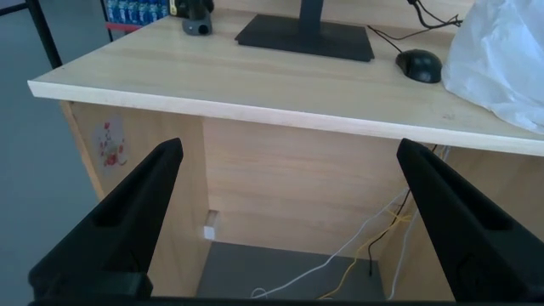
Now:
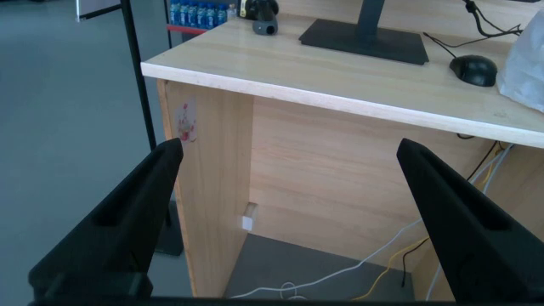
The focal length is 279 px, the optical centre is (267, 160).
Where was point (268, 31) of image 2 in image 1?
[200, 31]
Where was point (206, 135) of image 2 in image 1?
[143, 153]
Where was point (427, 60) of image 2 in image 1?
[373, 57]
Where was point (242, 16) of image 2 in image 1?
[173, 14]
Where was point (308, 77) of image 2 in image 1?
[242, 87]
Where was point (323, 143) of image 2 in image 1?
[279, 143]
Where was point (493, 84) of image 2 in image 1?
[439, 80]
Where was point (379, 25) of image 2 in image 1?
[322, 19]
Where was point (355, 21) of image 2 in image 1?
[297, 15]
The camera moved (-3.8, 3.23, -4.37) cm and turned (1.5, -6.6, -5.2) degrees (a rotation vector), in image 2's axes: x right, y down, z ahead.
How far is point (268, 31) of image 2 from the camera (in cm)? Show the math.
Match in image 1: (200, 31)
Lens distortion: small
With the camera's turn undone = (200, 31) rotated by (-1.5, 6.6, 5.2) degrees = (245, 38)
Parallax in x = 245 - 268 = -23 px
Pixels from centre = 245 - 267 = -22 px
Depth = (focal length * move right - pixels from centre * move ahead) / parallax = (279 * (-3.8) - (-22) * (-4.37)) / (-23) = (-1060.2 - 96.14) / (-23) = -1156.34 / (-23) = 50.3 cm
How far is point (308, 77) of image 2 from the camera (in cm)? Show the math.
Match in image 1: (242, 87)
Lens distortion: small
With the camera's turn undone = (242, 87) rotated by (-1.5, 6.6, 5.2) degrees = (281, 94)
Parallax in x = 281 - 308 = -27 px
Pixels from centre = 281 - 267 = 14 px
Depth = (focal length * move right - pixels from centre * move ahead) / parallax = (279 * (-3.8) - 14 * (-4.37)) / (-27) = (-1060.2 - (-61.18)) / (-27) = -999.02 / (-27) = 37.0 cm
